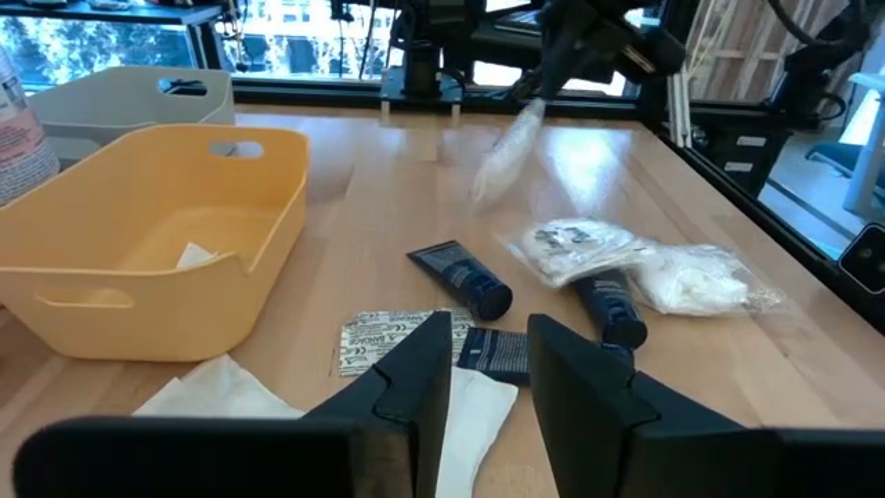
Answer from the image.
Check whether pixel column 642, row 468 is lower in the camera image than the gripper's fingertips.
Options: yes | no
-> yes
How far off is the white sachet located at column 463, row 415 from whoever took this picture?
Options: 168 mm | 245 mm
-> 245 mm
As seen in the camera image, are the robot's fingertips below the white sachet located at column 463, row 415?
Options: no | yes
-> no
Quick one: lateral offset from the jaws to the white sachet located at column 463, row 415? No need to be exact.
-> 1 mm to the left.
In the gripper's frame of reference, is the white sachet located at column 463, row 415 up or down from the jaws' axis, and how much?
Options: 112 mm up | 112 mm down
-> 112 mm down
